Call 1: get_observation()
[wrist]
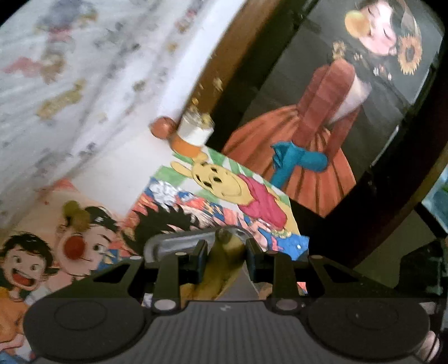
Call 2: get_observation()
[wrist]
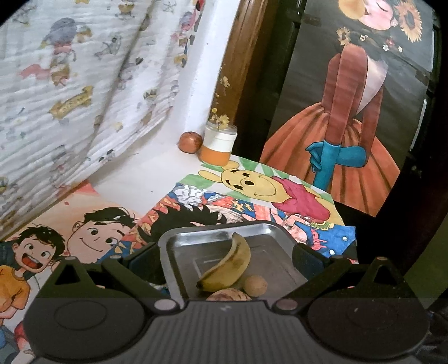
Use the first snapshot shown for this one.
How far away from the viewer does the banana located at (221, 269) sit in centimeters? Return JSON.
{"value_cm": 12.9}
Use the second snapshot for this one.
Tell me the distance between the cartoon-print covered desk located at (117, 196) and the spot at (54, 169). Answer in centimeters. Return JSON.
{"value_cm": 13.2}
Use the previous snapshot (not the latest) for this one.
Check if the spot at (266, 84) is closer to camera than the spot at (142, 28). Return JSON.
{"value": false}
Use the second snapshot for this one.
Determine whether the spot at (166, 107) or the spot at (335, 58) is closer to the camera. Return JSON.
{"value": "spot at (166, 107)"}
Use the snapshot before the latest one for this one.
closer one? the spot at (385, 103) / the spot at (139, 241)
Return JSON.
{"value": "spot at (139, 241)"}
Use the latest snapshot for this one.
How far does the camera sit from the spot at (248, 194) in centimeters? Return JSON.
{"value_cm": 44.3}
